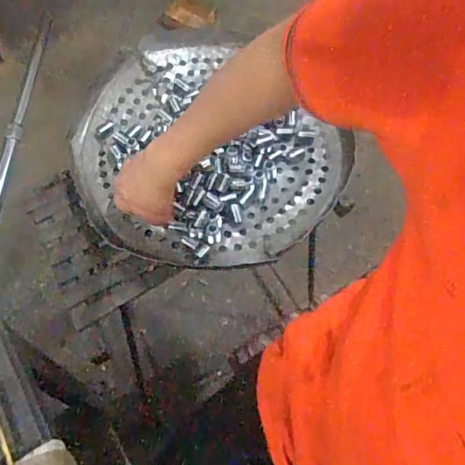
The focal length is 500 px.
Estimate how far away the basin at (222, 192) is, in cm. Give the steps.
Edge pixels: (70, 150), (356, 150)
Physical size ≈ 40.4 cm
Size in the image = 356 - 70 = 286 px
Depth = focal length × physical size / size in the image = 500 × 40.4 / 286 = 70.6 cm
